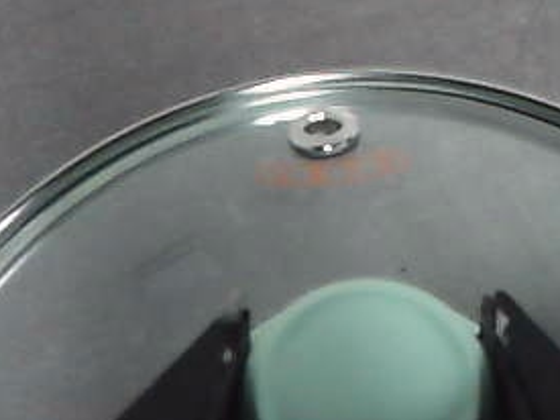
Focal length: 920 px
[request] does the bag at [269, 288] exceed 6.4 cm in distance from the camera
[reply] The camera can't see the bag from here.
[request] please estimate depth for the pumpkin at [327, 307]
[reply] No pumpkin in view, so I can't say.
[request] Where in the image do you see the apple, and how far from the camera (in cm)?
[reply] This photo doesn't show any apple.
